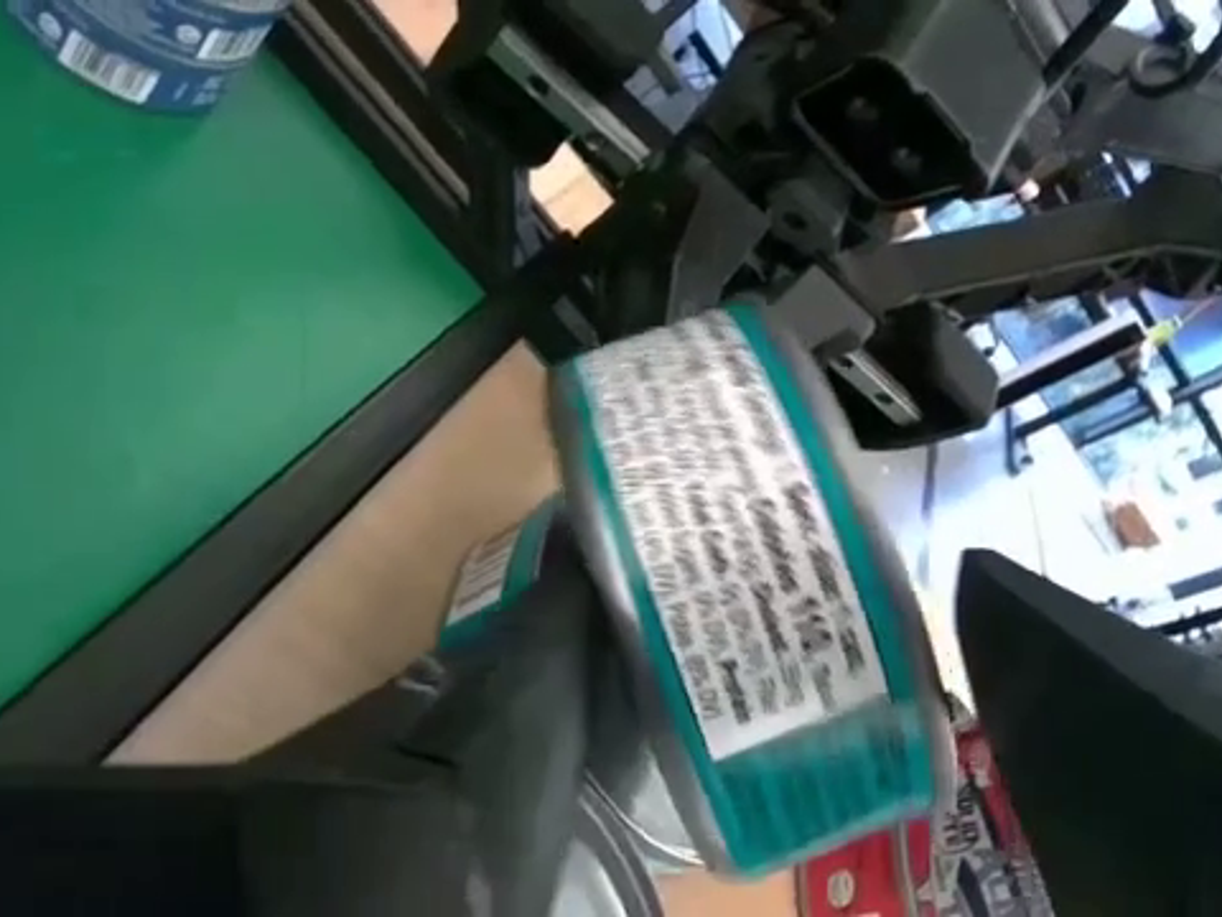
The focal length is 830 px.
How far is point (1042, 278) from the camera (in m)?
0.438
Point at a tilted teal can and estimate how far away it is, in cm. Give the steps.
Pixel: (726, 587)
Endpoints: (621, 632), (887, 538)
Span in the image = sqrt((887 - 621)^2 + (632 - 538)^2) = 282 px
Real span ≈ 3.2 cm
Distance = focal length * real span / span in the image = 830 * 3.2 / 282 = 9.4 cm
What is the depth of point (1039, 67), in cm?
20.6
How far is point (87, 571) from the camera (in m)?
0.253
